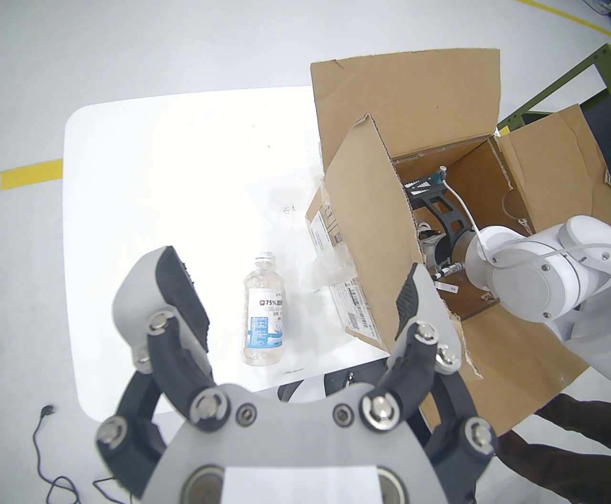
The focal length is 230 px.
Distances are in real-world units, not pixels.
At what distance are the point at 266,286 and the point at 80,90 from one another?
1504 millimetres

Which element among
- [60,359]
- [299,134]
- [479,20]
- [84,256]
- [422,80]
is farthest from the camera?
[479,20]

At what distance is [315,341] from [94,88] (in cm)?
157.7

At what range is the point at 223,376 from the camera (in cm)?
38.5

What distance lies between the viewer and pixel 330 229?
312 mm

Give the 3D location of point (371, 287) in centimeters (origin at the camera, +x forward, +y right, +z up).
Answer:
(24.1, 7.9, -3.4)

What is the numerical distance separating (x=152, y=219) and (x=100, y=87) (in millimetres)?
1236

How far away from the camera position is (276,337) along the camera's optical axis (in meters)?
0.355

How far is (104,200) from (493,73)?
2.143 feet

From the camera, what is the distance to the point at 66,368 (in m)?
0.829

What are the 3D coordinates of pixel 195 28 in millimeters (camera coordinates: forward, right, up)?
(1200, -575, 1293)

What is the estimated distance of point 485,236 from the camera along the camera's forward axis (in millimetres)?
251

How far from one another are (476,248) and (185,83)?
1.466 m

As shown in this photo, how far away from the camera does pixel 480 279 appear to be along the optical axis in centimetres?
25.1

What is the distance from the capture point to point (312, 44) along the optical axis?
130.2 cm

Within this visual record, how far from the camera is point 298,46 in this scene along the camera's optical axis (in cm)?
128.4

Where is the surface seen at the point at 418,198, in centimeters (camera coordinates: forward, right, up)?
(31.5, 17.1, 7.9)

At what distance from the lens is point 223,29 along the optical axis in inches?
48.34

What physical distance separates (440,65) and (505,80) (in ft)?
7.014

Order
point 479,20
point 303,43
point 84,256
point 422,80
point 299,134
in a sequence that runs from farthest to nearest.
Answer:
point 479,20 > point 303,43 > point 299,134 > point 84,256 > point 422,80

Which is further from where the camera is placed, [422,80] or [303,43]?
[303,43]

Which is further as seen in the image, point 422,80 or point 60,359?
point 60,359

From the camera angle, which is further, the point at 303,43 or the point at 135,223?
the point at 303,43
